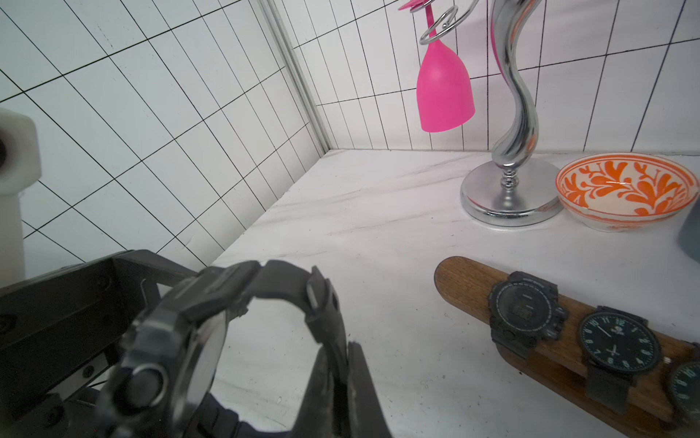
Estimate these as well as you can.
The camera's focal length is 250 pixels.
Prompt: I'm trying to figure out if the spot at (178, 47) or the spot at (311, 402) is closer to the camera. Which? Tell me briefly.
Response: Pretty sure it's the spot at (311, 402).

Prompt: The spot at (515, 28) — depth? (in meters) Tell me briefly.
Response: Depth: 0.280 m.

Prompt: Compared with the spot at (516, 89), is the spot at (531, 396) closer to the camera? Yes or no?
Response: Yes

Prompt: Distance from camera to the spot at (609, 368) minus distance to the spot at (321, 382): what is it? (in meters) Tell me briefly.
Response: About 0.100 m further away.

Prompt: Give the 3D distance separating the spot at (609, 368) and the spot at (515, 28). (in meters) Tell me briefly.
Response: Somewhere around 0.320 m.

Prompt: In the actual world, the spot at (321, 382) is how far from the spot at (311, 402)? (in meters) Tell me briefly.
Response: Approximately 0.007 m.

